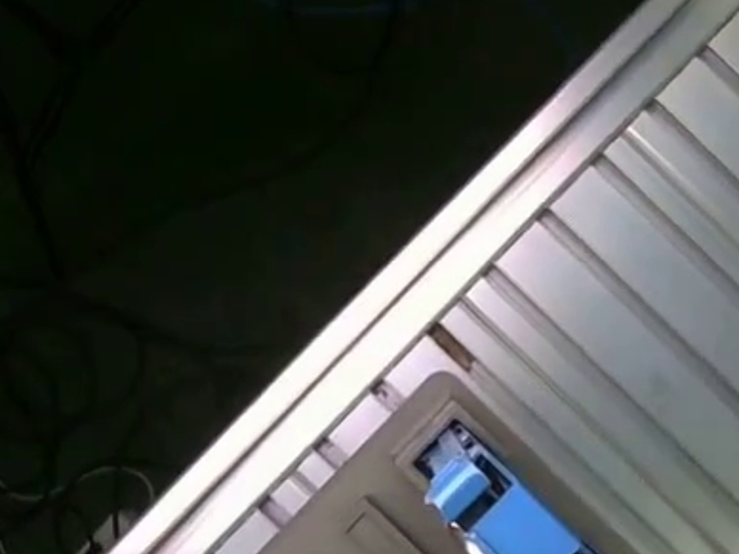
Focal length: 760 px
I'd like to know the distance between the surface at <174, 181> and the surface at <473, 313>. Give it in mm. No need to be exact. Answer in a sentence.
Measured in 3D, the distance from the surface at <174, 181> to the surface at <473, 313> is 959 millimeters.
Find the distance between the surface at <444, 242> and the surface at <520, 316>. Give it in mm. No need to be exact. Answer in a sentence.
The straight-line distance between the surface at <444, 242> and the surface at <520, 316> is 53 millimeters.
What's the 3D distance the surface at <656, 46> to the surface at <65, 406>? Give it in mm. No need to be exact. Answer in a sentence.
In the real scene, the surface at <656, 46> and the surface at <65, 406> are separated by 1100 millimeters, point to point.
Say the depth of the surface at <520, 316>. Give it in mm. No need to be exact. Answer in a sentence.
The estimated depth of the surface at <520, 316> from the camera is 374 millimeters.
